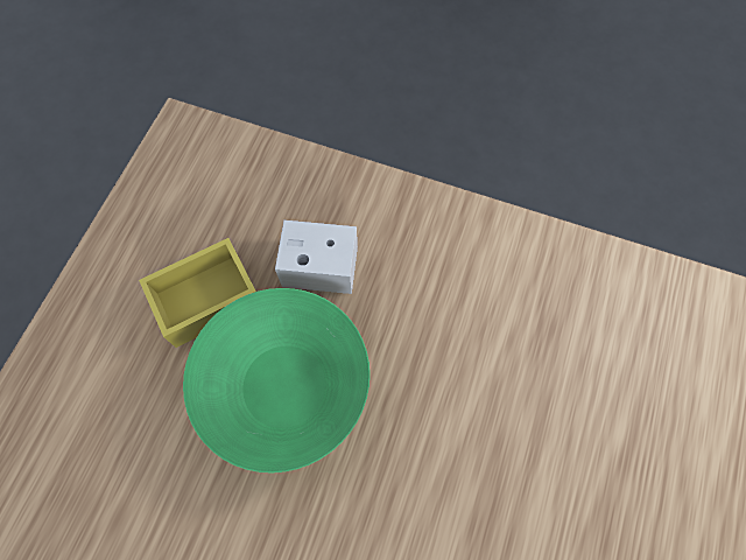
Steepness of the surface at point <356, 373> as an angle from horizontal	50°
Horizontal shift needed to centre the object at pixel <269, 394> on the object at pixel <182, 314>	6 in
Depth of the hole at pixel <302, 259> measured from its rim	1 in
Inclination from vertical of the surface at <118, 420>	90°
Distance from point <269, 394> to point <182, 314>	5 in
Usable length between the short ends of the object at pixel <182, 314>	4 in
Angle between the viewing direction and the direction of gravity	22°
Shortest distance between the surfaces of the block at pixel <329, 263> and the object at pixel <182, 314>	1 in
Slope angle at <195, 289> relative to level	0°
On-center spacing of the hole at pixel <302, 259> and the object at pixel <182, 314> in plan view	5 in
